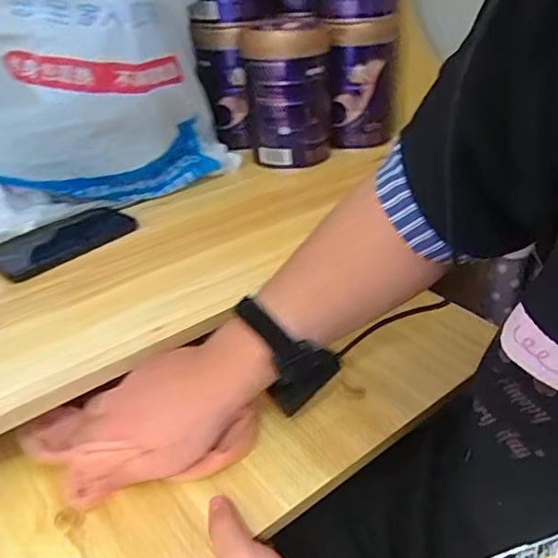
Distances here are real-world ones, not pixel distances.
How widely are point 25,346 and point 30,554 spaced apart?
0.180 metres

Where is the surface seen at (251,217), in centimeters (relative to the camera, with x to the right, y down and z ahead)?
(-3.5, -7.8, 71.0)

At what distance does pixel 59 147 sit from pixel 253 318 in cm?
36.4

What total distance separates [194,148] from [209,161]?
1.11 inches

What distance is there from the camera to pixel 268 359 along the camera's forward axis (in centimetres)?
42.9

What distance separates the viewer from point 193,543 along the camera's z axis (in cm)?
41.8

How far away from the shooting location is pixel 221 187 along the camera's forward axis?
0.818 meters

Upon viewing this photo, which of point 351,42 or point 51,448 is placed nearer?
point 51,448

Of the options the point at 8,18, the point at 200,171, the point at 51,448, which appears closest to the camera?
the point at 51,448

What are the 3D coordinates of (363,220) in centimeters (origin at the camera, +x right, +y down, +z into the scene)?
(6.8, -4.7, 43.6)

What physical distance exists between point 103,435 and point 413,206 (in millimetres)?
316

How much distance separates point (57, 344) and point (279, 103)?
0.476 metres

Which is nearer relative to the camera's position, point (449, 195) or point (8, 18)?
point (449, 195)

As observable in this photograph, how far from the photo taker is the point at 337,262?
0.429 metres

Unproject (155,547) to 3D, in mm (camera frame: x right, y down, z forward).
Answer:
(-96, 209, 419)

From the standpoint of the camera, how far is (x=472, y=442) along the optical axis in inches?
16.62

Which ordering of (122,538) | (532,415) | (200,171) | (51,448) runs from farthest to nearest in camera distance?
(200,171) > (51,448) > (122,538) > (532,415)

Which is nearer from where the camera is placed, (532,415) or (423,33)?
(532,415)

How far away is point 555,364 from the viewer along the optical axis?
271 mm

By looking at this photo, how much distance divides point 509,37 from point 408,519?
34.2 cm

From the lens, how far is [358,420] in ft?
1.658

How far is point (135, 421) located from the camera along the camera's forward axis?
0.451 meters

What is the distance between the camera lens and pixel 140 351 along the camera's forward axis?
0.492 meters
